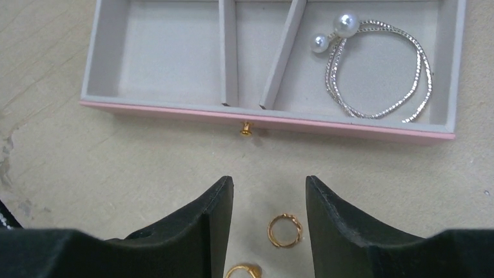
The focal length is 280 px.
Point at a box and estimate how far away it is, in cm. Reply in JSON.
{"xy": [202, 57], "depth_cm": 19.5}
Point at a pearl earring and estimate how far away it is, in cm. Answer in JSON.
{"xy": [347, 24], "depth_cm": 16.0}
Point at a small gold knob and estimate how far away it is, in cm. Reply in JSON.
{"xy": [246, 132], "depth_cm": 16.9}
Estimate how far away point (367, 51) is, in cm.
17.0
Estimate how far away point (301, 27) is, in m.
0.179
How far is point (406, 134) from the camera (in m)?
0.140
